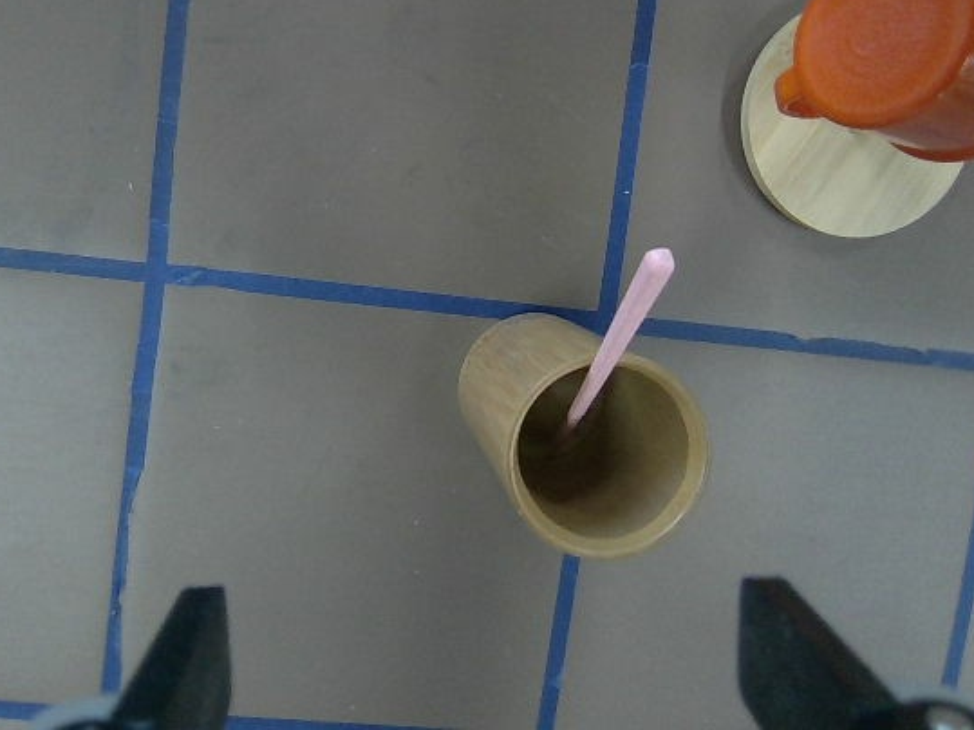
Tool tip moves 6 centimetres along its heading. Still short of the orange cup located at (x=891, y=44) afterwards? yes
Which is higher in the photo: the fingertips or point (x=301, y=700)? the fingertips
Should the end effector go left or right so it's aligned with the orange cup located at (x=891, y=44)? right
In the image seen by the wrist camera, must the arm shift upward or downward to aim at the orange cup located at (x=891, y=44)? up
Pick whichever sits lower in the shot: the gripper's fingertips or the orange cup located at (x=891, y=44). the gripper's fingertips
